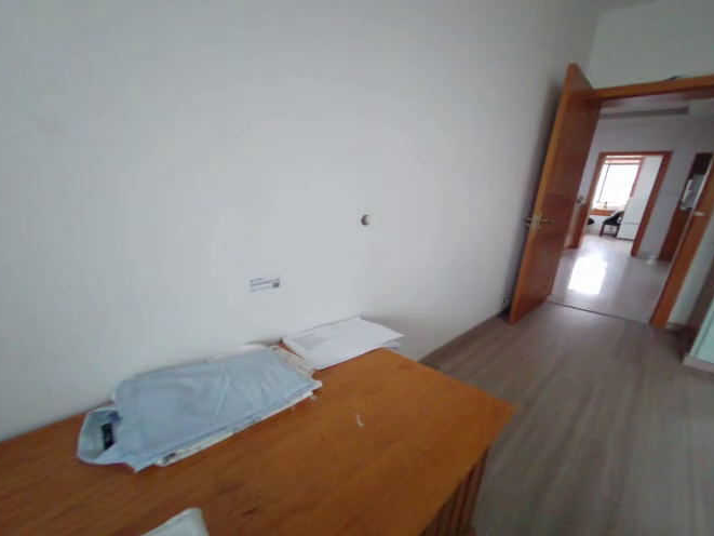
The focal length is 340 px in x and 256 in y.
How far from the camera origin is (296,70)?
1.415 metres

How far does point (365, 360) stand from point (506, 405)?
1.169 feet

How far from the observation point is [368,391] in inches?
30.01

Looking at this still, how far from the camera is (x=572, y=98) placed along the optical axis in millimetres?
1569

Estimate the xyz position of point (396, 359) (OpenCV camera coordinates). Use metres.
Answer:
(0.108, 0.318, 0.898)

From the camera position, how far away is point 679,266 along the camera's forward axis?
2.166 m

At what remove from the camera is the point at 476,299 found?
6.228 ft

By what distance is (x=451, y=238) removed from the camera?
5.700ft

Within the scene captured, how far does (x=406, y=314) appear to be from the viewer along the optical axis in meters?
1.705

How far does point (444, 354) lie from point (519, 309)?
0.823 m

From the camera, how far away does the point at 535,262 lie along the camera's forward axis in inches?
82.33

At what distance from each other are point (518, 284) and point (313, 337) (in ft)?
5.301

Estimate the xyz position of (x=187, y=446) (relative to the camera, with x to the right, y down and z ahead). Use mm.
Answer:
(-273, 388, 609)

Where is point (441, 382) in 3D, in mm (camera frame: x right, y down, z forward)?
(201, 355, 792)

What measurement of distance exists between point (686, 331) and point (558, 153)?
77.63 inches

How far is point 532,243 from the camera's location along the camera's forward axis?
1.956m
